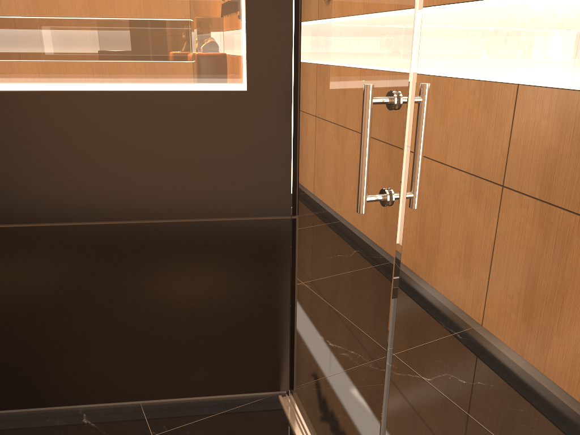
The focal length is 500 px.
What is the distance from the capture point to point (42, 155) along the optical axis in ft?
6.29

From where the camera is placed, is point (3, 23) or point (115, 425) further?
point (115, 425)

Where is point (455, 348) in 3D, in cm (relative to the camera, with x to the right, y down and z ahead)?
(94, 74, 285)

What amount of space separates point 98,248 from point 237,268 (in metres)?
0.57

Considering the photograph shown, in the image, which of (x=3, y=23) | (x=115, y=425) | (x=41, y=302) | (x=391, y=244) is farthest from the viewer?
(x=115, y=425)

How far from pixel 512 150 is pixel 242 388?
1.77m

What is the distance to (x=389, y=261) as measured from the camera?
1.30 m

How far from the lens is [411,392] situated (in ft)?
8.15

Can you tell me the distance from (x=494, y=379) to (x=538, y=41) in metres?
1.67

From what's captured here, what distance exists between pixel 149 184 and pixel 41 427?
1.22 meters

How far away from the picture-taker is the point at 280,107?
1965 mm

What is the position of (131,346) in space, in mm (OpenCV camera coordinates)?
(-704, 571, 2226)

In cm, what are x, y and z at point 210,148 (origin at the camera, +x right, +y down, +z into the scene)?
(-31, -27, 198)

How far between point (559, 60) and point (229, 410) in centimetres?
217

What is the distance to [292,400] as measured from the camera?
235 cm

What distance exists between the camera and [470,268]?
2934mm

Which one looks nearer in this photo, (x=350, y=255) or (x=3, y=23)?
(x=350, y=255)

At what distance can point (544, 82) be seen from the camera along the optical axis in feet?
7.56

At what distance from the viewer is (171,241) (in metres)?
2.09

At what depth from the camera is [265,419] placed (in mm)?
2291

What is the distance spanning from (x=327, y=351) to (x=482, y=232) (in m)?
1.42

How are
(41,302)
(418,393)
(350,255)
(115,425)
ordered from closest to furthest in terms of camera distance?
(350,255) → (41,302) → (115,425) → (418,393)

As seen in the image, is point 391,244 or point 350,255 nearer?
point 391,244
